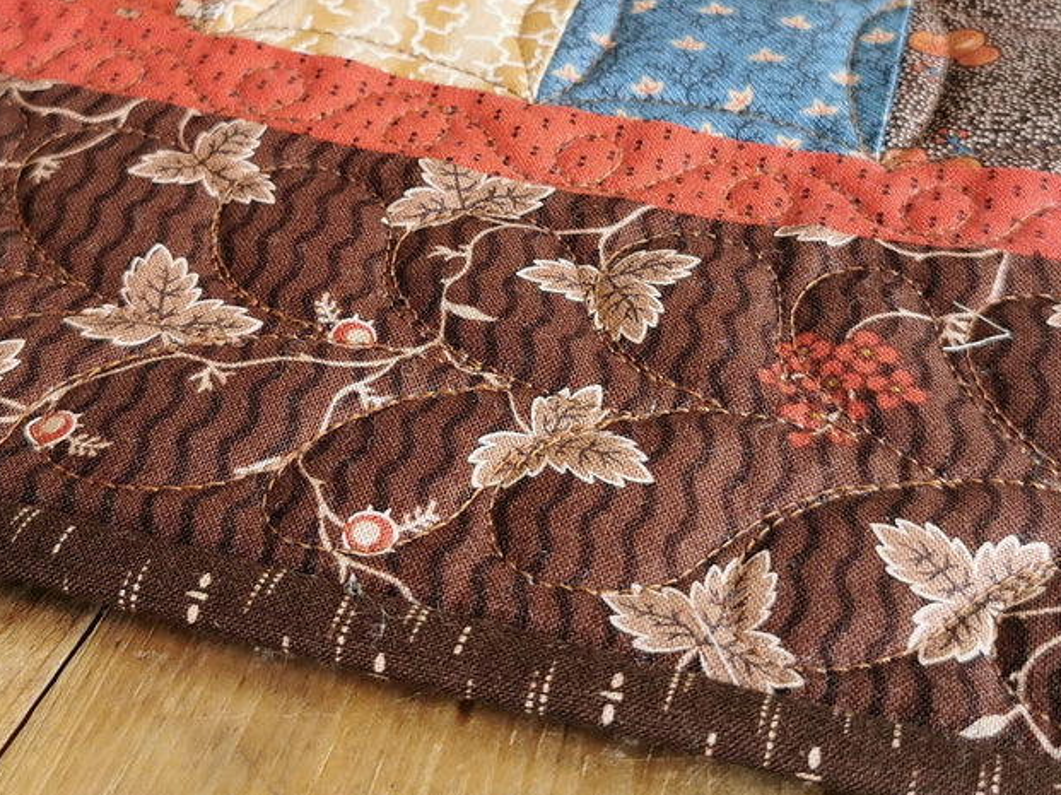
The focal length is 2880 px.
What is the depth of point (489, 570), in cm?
32.8
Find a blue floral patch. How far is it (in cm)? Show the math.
Pixel: (737, 45)
Opposite edges: (569, 29), (894, 60)
Size in pixels = √((894 − 569)² + (60 − 29)²) = 326 px
True size ≈ 4.6 cm
Distance = focal length × true size / size in pixels = 2880 × 4.6 / 326 = 40.6 cm
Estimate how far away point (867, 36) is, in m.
0.407
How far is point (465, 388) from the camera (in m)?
0.348
